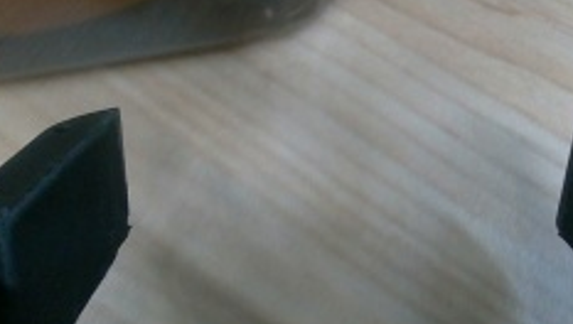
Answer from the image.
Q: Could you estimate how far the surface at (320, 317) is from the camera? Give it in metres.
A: 0.109 metres
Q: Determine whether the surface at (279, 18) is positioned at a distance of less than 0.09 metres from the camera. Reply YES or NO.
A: NO
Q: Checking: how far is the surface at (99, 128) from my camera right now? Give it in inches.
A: 3.1 inches
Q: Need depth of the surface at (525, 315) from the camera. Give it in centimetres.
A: 11.0 centimetres
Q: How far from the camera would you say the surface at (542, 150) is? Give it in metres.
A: 0.124 metres
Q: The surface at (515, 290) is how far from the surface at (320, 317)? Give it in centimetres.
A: 4.0 centimetres
